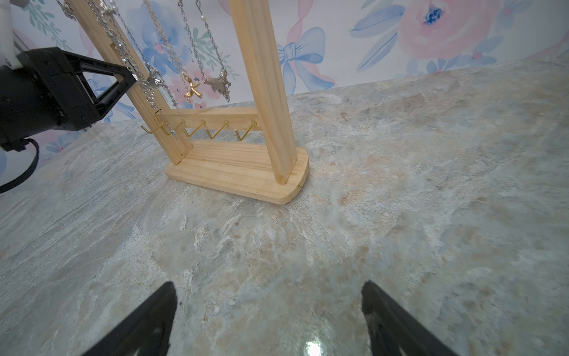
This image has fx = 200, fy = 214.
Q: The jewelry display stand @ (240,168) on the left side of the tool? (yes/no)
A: yes
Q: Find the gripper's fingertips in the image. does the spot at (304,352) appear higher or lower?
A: lower
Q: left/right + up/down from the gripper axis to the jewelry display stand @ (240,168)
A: left: 5.1 cm, down: 3.4 cm
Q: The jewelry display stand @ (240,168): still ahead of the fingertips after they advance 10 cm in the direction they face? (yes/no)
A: yes
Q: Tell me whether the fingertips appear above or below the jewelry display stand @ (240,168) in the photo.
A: below
